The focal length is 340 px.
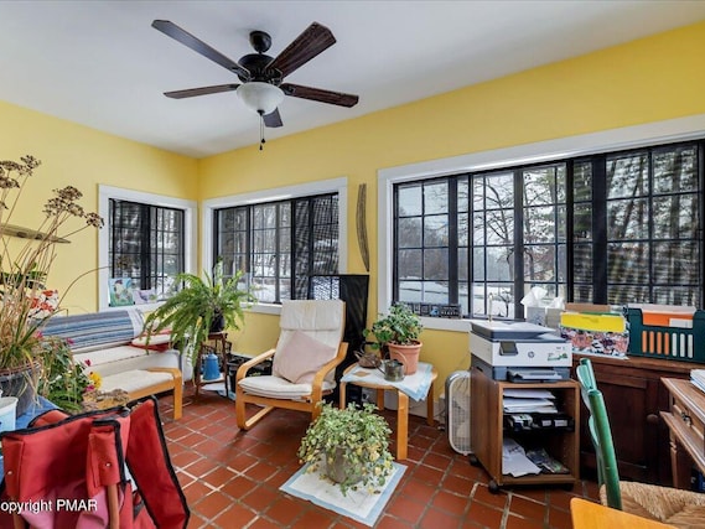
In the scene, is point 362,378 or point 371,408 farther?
point 362,378

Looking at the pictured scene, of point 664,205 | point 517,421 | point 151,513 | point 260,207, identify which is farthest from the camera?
point 260,207

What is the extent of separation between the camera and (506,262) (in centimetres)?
285

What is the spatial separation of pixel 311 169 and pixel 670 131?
281cm

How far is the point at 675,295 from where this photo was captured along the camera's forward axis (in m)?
2.32

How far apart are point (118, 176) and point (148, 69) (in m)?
1.66

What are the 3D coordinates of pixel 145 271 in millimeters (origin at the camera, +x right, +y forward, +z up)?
(-2542, 4028, -90)

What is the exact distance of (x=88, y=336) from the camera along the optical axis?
3108 millimetres

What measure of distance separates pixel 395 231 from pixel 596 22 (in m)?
1.94

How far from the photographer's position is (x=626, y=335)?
82.4 inches

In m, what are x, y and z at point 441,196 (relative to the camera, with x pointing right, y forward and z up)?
(0.79, 3.11, 0.62)

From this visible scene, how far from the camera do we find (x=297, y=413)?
303cm

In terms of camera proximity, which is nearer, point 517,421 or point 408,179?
point 517,421

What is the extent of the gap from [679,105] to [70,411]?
3.55 metres

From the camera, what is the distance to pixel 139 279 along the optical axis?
3967 mm

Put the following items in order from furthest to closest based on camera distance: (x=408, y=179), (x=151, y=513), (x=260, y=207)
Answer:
(x=260, y=207) → (x=408, y=179) → (x=151, y=513)

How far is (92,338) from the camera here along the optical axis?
3.12m

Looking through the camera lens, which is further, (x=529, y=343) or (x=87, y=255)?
(x=87, y=255)

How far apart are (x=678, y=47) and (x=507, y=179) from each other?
3.87 ft

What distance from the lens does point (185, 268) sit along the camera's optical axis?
4.46 m

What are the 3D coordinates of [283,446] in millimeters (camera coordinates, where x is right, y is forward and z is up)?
(-509, 2430, -1314)

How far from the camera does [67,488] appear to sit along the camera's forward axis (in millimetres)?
740

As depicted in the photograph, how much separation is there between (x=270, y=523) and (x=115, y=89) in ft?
11.0
